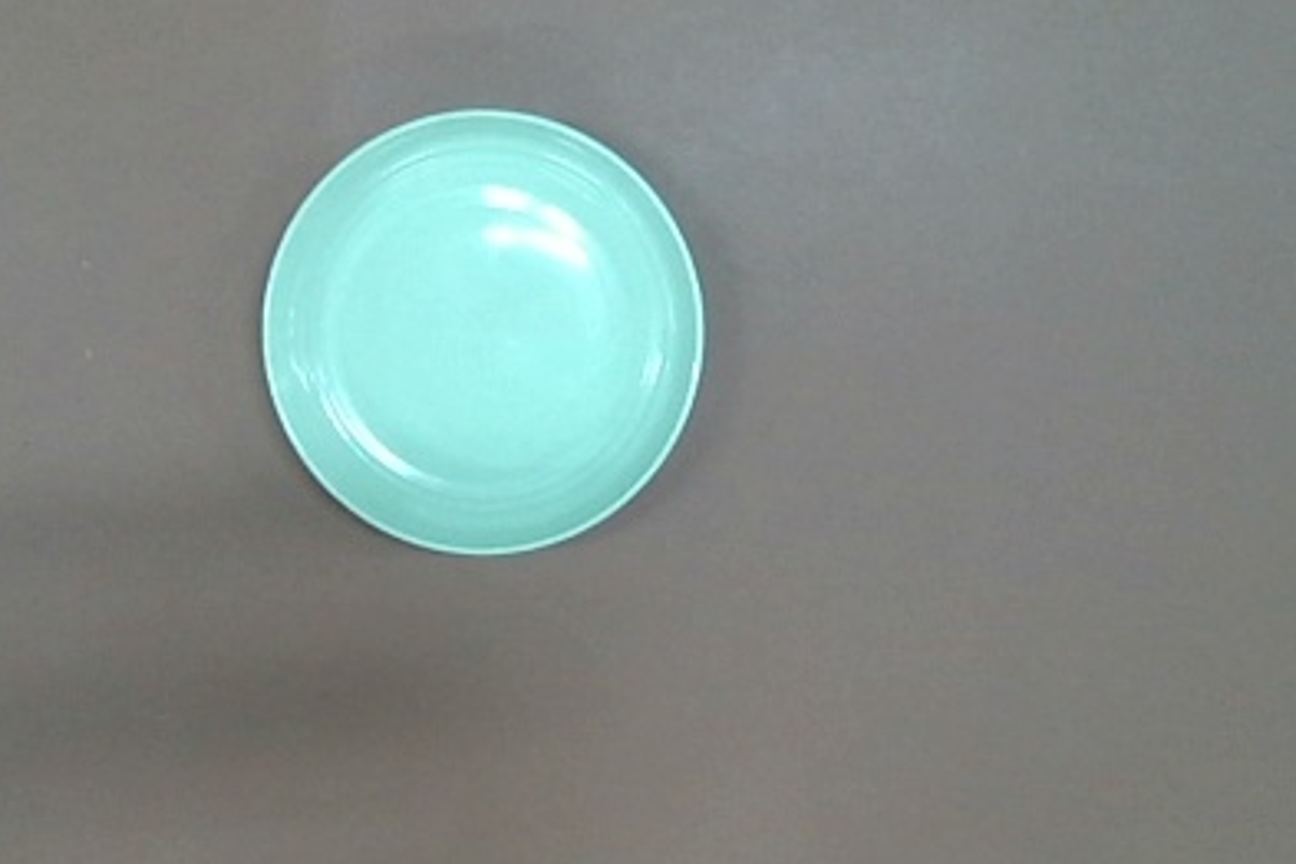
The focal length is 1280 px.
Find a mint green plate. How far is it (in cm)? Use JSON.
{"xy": [486, 295], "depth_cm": 59.2}
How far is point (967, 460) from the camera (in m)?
0.599
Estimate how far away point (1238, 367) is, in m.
0.585
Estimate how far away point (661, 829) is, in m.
0.642
